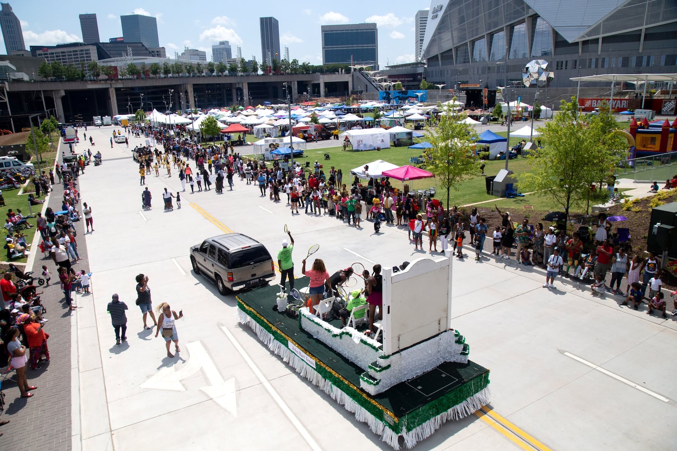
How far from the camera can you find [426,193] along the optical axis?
23.6m

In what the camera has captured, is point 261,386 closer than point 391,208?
Yes

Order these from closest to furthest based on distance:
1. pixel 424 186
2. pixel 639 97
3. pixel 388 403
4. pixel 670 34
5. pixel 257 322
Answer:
pixel 388 403
pixel 257 322
pixel 424 186
pixel 639 97
pixel 670 34

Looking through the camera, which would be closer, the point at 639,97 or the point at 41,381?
the point at 41,381

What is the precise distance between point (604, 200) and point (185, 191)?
24.6 metres

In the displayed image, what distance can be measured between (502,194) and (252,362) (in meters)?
18.8

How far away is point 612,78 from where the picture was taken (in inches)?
1694

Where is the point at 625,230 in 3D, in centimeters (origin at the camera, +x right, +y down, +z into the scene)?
(970, 18, 1547)

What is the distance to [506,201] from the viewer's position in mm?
23609

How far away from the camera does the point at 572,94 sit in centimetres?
7256

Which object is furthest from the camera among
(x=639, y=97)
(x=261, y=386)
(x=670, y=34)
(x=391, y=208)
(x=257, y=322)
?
(x=670, y=34)

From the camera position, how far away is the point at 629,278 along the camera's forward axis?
12.2 meters

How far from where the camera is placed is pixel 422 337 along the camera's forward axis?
797cm

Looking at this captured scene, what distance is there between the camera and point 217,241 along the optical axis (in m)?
14.3

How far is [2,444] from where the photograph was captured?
313 inches

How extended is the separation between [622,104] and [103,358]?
210 feet

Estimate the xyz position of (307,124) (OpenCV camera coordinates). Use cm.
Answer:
(-390, -1255, 5688)

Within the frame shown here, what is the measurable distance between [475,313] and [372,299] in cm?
434

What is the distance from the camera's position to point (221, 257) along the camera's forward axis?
538 inches

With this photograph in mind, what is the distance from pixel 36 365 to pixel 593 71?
3574 inches

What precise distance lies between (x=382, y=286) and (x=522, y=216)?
591 inches

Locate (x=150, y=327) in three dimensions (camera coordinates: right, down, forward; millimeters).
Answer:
(-4990, 2707, 12109)
